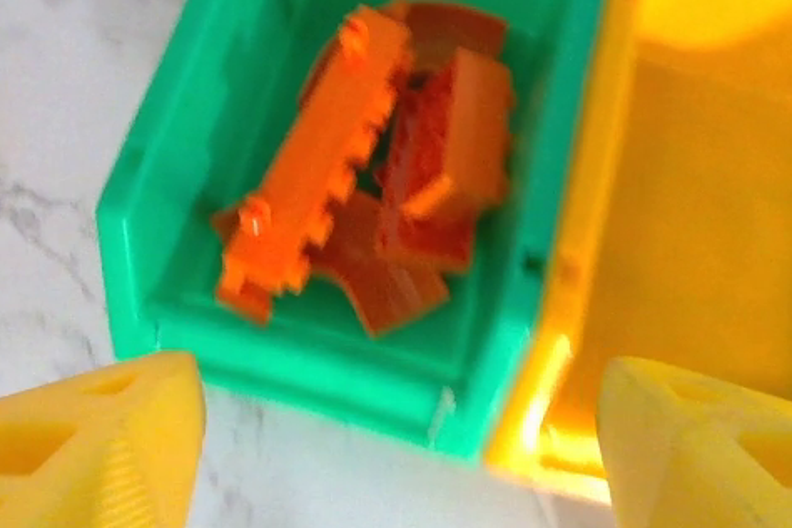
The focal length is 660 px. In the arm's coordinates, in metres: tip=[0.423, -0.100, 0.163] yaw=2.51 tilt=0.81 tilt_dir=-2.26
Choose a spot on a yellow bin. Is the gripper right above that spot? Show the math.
Yellow bin: at (747, 171)
Where the gripper would land: (377, 384)
Gap right in the picture ≈ 0.147 m
Gap up in the picture ≈ 0.083 m
Picture right, in the arm's axes = (cos(yaw), sin(yaw)) = (cos(2.51), sin(2.51)) = (-0.807, 0.590)
Picture up, in the arm's axes = (-sin(yaw), cos(yaw)) = (-0.590, -0.807)
Move = gap right × picture right + gap up × picture up = 0.147 × (-0.807, 0.590) + 0.083 × (-0.590, -0.807) = (-0.168, 0.020) m
Goal = tip + move = (0.423, -0.100) + (-0.168, 0.020) = (0.255, -0.080) m
Distance to move = √((-0.168)² + 0.020²) = 0.169 m
Lined up (within 0.02 m)? 0.169 ≥ 0.02, so no
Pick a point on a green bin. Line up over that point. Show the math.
Green bin: at (181, 206)
Where the gripper would land: (377, 384)
Gap right in the picture ≈ -0.063 m
Gap up in the picture ≈ 0.053 m
Picture right, in the arm's axes = (cos(yaw), sin(yaw)) = (cos(2.51), sin(2.51)) = (-0.807, 0.590)
Picture up, in the arm's axes = (-sin(yaw), cos(yaw)) = (-0.590, -0.807)
Move = gap right × picture right + gap up × picture up = -0.063 × (-0.807, 0.590) + 0.053 × (-0.590, -0.807) = (0.020, -0.080) m
Goal = tip + move = (0.423, -0.100) + (0.020, -0.080) = (0.443, -0.180) m
Distance to move = √(0.020² + (-0.080)²) = 0.082 m
Lined up to begin with (within 0.02 m)? 0.082 ≥ 0.02, so no
